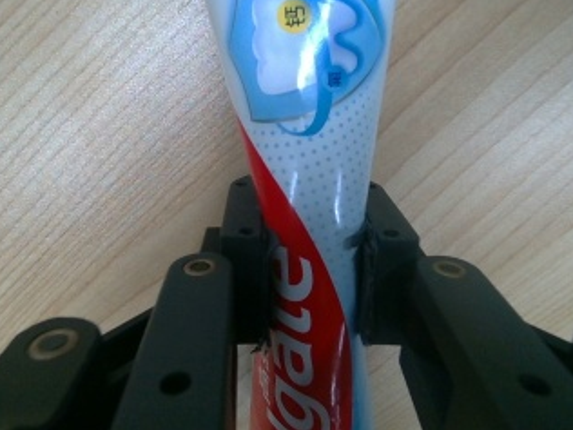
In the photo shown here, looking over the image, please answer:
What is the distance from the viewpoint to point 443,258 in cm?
8.1

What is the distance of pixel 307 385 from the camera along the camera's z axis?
90 millimetres

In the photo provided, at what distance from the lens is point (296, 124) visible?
73mm

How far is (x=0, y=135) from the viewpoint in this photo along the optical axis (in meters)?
0.103

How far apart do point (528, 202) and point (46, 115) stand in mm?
141

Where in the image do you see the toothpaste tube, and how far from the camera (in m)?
[305,178], 0.077 m

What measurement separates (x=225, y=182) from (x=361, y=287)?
4.9 centimetres

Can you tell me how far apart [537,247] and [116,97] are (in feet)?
0.437

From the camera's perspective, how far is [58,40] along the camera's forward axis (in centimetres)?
9.7

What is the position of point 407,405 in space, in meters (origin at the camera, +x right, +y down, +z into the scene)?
(0.043, 0.068, 0.141)

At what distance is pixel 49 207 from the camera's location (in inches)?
4.32

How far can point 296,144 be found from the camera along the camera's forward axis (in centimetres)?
7.4

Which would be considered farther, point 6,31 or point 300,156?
point 6,31

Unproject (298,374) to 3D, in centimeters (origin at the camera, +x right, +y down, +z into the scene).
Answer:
(0.3, 3.6, 9.0)

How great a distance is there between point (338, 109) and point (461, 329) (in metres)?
0.042

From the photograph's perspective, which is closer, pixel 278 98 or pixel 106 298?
pixel 278 98

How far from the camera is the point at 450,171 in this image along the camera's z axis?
0.382 ft
